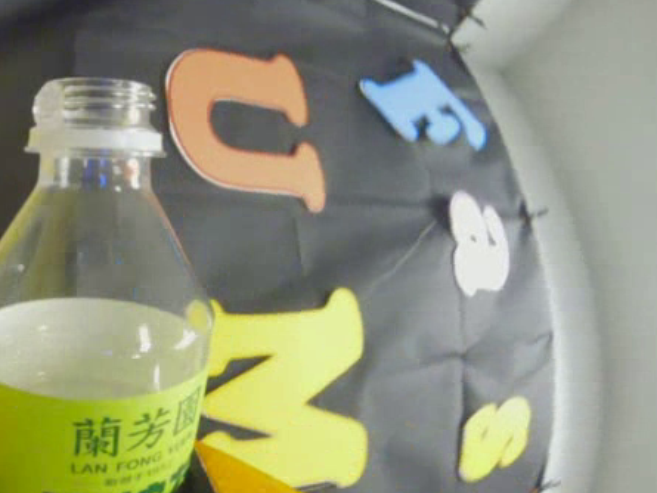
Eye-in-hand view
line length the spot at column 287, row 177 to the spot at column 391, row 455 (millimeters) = 607
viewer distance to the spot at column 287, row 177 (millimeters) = 852
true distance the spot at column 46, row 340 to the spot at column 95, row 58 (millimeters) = 780
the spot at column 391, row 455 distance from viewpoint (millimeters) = 813
